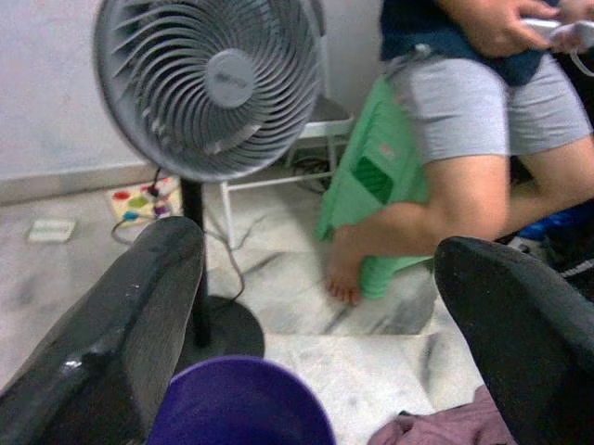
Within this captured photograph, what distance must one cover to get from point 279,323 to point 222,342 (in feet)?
0.521

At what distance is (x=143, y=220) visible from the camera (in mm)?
1153

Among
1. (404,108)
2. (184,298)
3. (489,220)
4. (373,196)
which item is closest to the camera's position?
(184,298)

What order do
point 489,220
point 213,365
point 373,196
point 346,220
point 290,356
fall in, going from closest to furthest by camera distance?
point 213,365
point 489,220
point 290,356
point 373,196
point 346,220

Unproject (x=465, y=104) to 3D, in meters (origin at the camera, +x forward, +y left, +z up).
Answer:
(0.669, -0.295, 0.211)

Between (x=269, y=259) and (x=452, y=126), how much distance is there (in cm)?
64.0

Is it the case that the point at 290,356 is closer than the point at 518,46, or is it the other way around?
the point at 518,46

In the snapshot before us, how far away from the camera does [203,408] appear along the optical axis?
601 millimetres

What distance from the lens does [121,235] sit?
3.575ft

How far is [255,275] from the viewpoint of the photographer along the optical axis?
1.063 meters

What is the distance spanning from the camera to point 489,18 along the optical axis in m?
0.633

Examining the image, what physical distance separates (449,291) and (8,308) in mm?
1070

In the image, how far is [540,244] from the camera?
1213mm

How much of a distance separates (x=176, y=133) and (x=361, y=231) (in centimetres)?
53.3

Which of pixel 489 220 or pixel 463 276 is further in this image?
pixel 489 220

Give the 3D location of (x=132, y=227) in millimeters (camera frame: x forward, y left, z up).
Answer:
(1122, 501, -15)

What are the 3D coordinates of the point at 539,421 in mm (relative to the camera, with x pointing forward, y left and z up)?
(66, -42, -35)

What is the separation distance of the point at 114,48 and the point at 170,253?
361mm

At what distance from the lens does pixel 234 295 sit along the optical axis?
1005mm

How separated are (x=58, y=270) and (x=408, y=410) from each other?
3.043 feet

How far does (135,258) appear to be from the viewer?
0.240 feet

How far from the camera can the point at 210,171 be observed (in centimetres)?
46.8

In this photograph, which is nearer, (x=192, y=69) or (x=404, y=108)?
(x=192, y=69)
